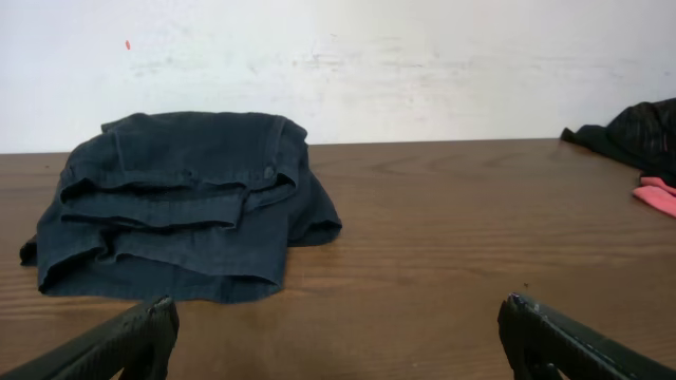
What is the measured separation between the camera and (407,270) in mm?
355

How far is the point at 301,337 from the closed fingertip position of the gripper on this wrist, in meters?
0.210

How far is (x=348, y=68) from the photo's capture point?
565 millimetres

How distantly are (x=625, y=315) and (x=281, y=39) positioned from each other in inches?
21.36

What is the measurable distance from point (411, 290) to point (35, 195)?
491 mm

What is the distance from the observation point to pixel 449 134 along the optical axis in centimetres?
65.8

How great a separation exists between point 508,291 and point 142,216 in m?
0.360

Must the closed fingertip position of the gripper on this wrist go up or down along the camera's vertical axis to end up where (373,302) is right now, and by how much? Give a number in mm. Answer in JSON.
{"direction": "down", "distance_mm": 70}

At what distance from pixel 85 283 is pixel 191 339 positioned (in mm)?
123

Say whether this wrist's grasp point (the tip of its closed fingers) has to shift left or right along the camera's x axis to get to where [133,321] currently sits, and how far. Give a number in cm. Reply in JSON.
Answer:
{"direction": "left", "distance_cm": 4.5}

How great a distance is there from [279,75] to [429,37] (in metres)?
0.253

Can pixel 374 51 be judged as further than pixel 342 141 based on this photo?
No

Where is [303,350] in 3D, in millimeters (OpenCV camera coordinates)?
(-30, 128, 272)

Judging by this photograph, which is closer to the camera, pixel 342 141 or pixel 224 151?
pixel 224 151

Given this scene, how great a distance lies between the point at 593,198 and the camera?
496mm

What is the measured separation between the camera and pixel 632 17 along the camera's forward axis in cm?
59.9

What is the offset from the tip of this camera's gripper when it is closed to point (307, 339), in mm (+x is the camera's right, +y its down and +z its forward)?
(-27, 89, 187)

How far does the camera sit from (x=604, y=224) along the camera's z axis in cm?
44.2

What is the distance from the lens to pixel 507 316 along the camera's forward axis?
3.66 inches

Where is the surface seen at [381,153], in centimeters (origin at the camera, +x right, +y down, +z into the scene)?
(7.1, -6.6, 60.4)

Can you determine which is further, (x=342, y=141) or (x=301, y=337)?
(x=342, y=141)

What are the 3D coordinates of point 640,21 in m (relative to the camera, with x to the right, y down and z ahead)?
(0.533, -0.302, 0.606)

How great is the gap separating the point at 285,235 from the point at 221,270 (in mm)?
66

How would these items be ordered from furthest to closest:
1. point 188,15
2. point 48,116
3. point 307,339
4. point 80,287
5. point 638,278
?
point 48,116 > point 188,15 > point 638,278 > point 80,287 > point 307,339

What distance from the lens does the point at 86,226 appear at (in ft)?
0.996

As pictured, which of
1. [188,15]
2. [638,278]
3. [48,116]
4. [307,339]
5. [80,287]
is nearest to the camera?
[307,339]

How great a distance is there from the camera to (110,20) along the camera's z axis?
47.9 cm
